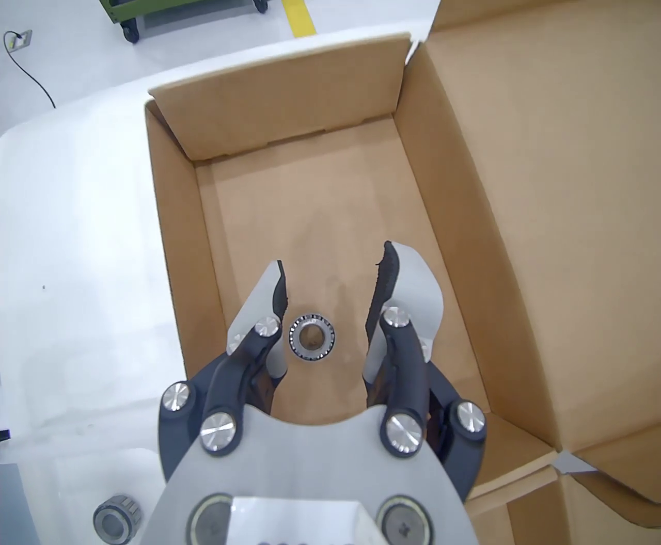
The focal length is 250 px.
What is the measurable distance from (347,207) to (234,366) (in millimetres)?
175

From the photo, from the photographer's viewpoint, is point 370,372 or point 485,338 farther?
point 485,338

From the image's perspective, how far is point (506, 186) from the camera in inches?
6.07

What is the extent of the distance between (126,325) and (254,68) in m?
0.235

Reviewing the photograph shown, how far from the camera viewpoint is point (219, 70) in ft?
0.557

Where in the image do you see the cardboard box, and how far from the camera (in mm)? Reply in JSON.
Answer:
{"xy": [170, 207], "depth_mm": 171}

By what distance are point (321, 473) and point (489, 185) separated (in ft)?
0.591

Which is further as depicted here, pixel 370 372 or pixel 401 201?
pixel 401 201

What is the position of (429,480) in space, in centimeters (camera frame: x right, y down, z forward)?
(2.3, 4.6, 4.9)

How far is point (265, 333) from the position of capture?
0.275ft

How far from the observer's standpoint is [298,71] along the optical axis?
0.180 m

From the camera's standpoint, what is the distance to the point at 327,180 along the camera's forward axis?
0.739 ft

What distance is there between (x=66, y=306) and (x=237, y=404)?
0.263 m

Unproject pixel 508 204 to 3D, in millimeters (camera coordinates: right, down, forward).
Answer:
(120, -37, 153)

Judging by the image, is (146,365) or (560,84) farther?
(146,365)

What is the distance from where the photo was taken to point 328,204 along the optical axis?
0.728 ft

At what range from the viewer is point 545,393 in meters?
0.140

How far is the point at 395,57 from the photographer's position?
0.183 m
